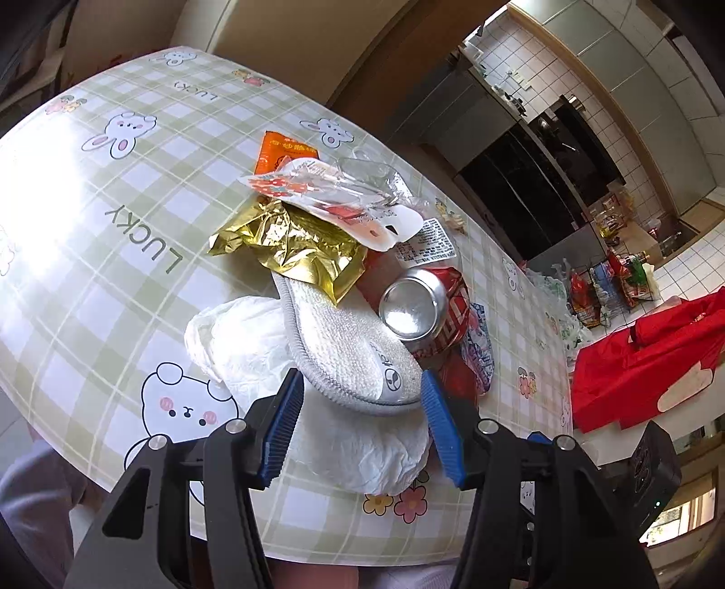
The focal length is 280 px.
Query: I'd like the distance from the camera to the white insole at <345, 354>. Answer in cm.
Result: 12.9 centimeters from the camera.
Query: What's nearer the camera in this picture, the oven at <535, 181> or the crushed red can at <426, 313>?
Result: Should be the crushed red can.
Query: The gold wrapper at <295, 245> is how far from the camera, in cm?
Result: Roughly 17.5 centimeters from the viewpoint.
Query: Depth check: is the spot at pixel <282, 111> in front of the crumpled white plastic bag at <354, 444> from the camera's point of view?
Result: no
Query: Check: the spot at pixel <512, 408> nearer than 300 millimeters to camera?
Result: no
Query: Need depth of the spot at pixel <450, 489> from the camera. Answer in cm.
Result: That's 23.4 centimeters.
